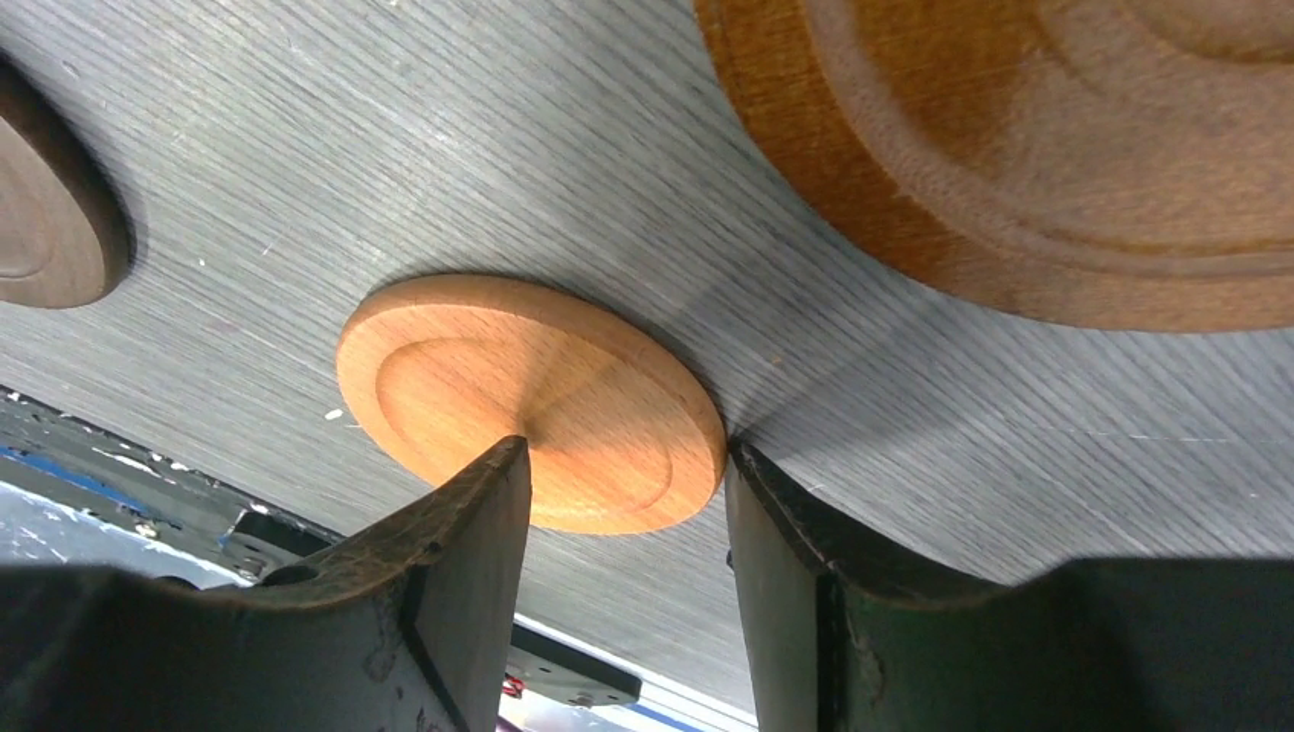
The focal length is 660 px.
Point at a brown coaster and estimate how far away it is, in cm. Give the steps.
Location: (482, 359)
Endpoints: (345, 327), (719, 476)
Size in pixels = sqrt((719 - 345)**2 + (476 - 327)**2) = 403 px
Actual size ~ 8.4 cm
Depth = focal length * actual size / size in pixels = 660 * 8.4 / 403 = 13.8 cm
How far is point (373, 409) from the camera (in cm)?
15.6
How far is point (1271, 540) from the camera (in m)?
0.131
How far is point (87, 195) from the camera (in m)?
0.121
